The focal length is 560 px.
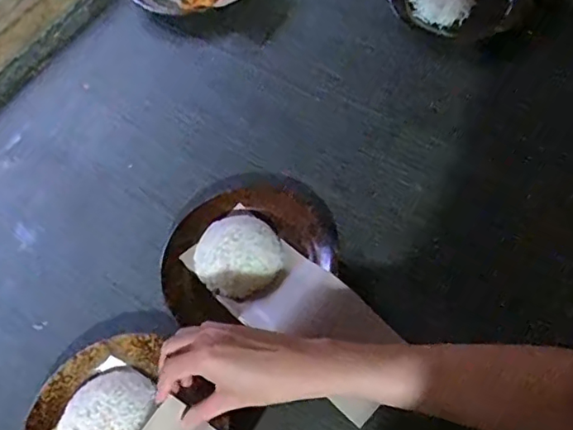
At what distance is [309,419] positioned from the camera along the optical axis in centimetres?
52.7

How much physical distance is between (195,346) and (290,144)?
12.23 inches

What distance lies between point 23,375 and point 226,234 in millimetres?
253

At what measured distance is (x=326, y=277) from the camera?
57.8cm

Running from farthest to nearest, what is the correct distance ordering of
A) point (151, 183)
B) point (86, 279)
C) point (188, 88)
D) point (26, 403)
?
point (188, 88)
point (151, 183)
point (86, 279)
point (26, 403)

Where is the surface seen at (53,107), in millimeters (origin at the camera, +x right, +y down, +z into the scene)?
(-302, -139, 768)

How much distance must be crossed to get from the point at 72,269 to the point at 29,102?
26.8 cm

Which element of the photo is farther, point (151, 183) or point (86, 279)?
point (151, 183)

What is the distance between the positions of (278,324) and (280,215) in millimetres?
127

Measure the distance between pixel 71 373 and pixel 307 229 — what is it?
28.2 centimetres

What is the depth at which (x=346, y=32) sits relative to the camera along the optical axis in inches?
30.25

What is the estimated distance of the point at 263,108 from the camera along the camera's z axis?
29.34 inches

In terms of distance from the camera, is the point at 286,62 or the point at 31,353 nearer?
the point at 31,353

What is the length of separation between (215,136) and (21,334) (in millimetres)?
319

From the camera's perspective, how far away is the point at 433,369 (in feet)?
1.52

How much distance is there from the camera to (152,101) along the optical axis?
0.76 meters

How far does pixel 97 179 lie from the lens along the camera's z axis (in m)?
0.71

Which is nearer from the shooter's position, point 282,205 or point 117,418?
point 117,418

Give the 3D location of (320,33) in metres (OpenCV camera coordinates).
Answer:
(0.048, -0.246, 0.791)

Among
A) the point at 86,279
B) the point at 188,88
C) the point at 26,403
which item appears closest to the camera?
the point at 26,403

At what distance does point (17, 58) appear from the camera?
815mm

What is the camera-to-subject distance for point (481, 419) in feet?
1.51

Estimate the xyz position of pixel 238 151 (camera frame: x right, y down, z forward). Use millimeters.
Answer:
(-58, -76, 705)
